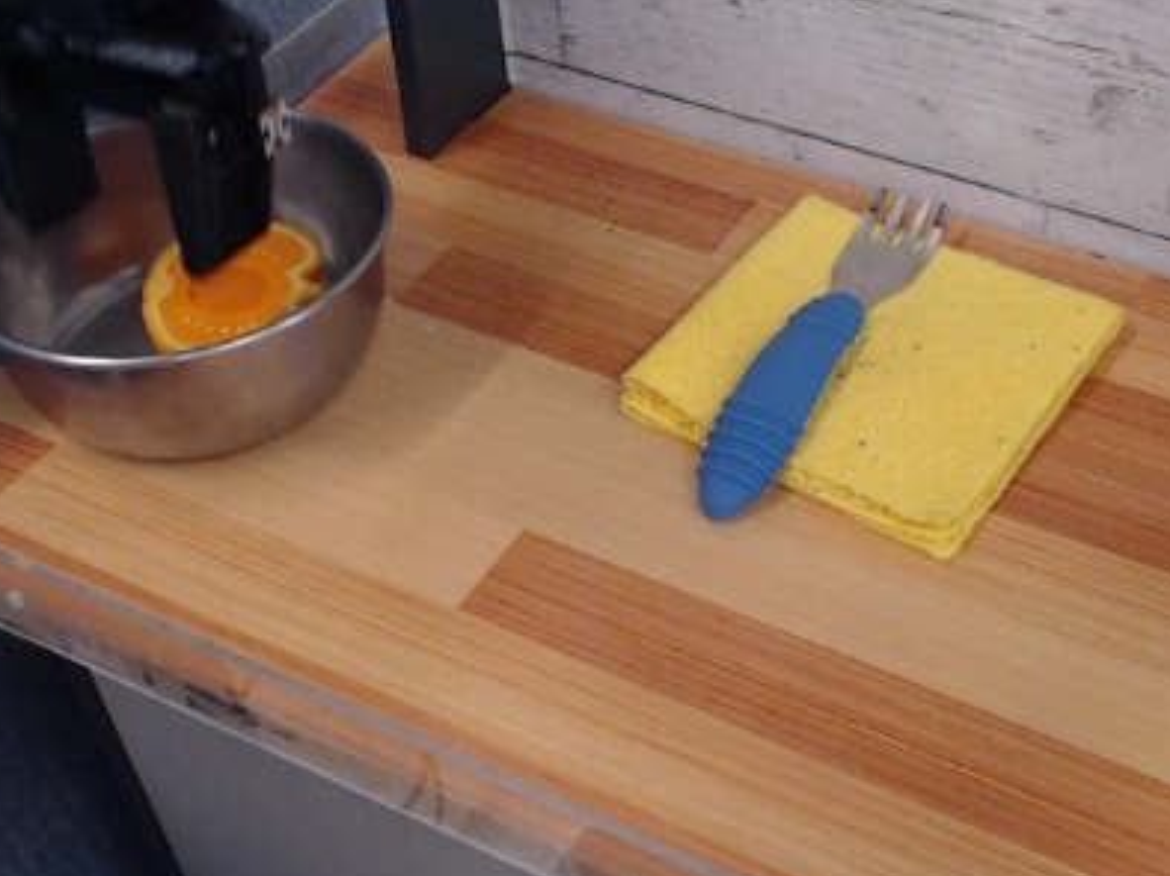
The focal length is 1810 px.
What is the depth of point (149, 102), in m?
0.437
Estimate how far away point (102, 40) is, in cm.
42.3
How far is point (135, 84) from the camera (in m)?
0.438
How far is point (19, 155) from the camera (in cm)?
46.1
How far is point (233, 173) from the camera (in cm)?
45.3
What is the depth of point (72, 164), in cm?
48.0
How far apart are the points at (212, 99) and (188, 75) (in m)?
0.009
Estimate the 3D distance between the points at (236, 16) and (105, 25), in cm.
3.0
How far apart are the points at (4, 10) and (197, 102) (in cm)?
5.5
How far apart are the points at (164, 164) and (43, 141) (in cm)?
5.6
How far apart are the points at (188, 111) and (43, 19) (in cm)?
4.2
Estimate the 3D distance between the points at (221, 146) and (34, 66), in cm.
5.8
